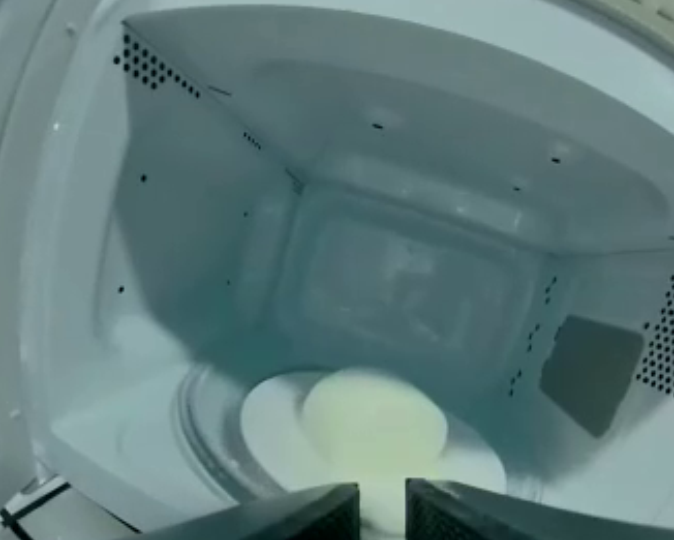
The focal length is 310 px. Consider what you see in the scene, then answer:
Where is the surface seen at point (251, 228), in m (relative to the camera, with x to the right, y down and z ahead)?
(-0.082, -0.041, 0.304)

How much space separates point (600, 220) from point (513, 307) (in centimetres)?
15.6

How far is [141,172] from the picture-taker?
15.2 cm

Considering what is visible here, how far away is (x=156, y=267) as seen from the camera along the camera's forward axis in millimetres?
194

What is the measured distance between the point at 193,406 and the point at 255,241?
186 millimetres

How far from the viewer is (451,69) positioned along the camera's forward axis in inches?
3.72

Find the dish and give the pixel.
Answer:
(373, 427)

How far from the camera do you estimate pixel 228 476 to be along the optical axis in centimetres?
11.3

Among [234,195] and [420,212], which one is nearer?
[234,195]

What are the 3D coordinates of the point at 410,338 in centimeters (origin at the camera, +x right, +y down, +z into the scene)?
(7.9, 7.3, 32.7)

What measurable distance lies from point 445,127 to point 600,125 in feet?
0.244

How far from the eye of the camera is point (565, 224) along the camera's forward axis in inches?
8.18

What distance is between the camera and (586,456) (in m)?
0.134

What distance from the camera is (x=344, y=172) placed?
28.9 cm

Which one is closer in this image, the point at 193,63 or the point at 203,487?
the point at 203,487

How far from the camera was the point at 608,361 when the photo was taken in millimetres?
150

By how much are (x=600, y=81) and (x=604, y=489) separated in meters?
0.193

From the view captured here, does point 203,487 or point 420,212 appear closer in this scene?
point 203,487
